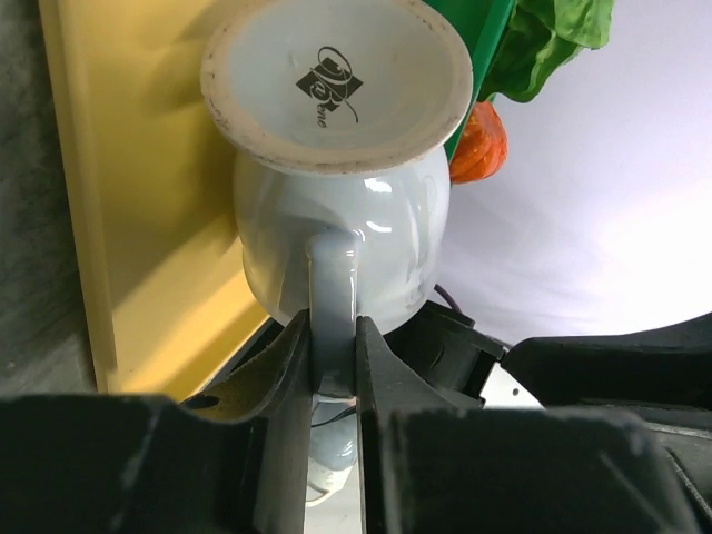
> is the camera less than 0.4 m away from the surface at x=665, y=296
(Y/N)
N
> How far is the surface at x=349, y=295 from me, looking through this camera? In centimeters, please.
Around 12.6 cm.
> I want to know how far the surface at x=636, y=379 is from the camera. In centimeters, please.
It's 15.4 cm away.
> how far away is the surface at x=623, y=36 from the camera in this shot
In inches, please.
Looks like 17.3 in.
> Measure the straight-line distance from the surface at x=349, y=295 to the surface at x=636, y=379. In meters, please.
Best guess: 0.111 m.
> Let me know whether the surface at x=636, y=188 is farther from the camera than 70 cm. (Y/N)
N
